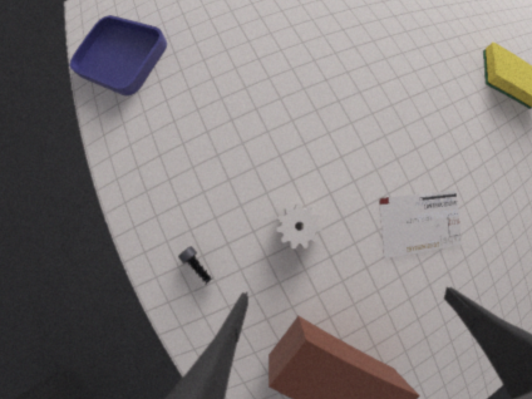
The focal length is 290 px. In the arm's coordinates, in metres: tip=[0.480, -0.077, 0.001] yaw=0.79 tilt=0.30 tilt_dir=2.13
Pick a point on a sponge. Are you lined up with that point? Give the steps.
Sponge: pixel (511, 75)
Spot straight below the gripper: (320, 271)
Error right in the image: about 0.229 m
Error up in the image: about 0.209 m
Image right, in the arm's axes = (cos(yaw), sin(yaw)) = (cos(0.79), sin(0.79)) = (0.704, 0.710)
Image up, in the arm's axes = (-sin(yaw), cos(yaw)) = (-0.710, 0.704)
Move = error right * image right + error up * image up = 0.229 * (0.704, 0.710) + 0.209 * (-0.710, 0.704) = (0.013, 0.310) m
Target = tip + move = (0.480, -0.077) + (0.013, 0.310) = (0.493, 0.233) m
Length of the move = sqrt(0.013^2 + 0.310^2) = 0.310 m
Lined up (within 0.02 m)? 0.310 >= 0.02, so no
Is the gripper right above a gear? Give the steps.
Gear: pixel (306, 230)
Spot straight below the gripper: (320, 271)
Error right in the image: about -0.015 m
Error up in the image: about 0.036 m
Image right, in the arm's axes = (cos(yaw), sin(yaw)) = (cos(0.79), sin(0.79)) = (0.704, 0.710)
Image up, in the arm's axes = (-sin(yaw), cos(yaw)) = (-0.710, 0.704)
Move = error right * image right + error up * image up = -0.015 * (0.704, 0.710) + 0.036 * (-0.710, 0.704) = (-0.036, 0.015) m
Target = tip + move = (0.480, -0.077) + (-0.036, 0.015) = (0.444, -0.062) m
Length of the move = sqrt((-0.036)^2 + 0.015^2) = 0.039 m
Lined up (within 0.02 m)? 0.039 >= 0.02, so no
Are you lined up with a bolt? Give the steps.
Bolt: pixel (195, 264)
Spot straight below the gripper: (320, 271)
Error right in the image: about -0.104 m
Error up in the image: about 0.004 m
Image right, in the arm's axes = (cos(yaw), sin(yaw)) = (cos(0.79), sin(0.79)) = (0.704, 0.710)
Image up, in the arm's axes = (-sin(yaw), cos(yaw)) = (-0.710, 0.704)
Move = error right * image right + error up * image up = -0.104 * (0.704, 0.710) + 0.004 * (-0.710, 0.704) = (-0.076, -0.071) m
Target = tip + move = (0.480, -0.077) + (-0.076, -0.071) = (0.404, -0.148) m
Length of the move = sqrt((-0.076)^2 + (-0.071)^2) = 0.104 m
Lined up (within 0.02 m)? 0.104 >= 0.02, so no
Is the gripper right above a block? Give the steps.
Block: pixel (334, 374)
Spot straight below the gripper: (320, 271)
Error right in the image: about 0.003 m
Error up in the image: about -0.067 m
Image right, in the arm's axes = (cos(yaw), sin(yaw)) = (cos(0.79), sin(0.79)) = (0.704, 0.710)
Image up, in the arm's axes = (-sin(yaw), cos(yaw)) = (-0.710, 0.704)
Move = error right * image right + error up * image up = 0.003 * (0.704, 0.710) + (-0.067) * (-0.710, 0.704) = (0.050, -0.045) m
Target = tip + move = (0.480, -0.077) + (0.050, -0.045) = (0.530, -0.122) m
Length of the move = sqrt(0.050^2 + (-0.045)^2) = 0.067 m
Lined up (within 0.02 m)? 0.067 >= 0.02, so no
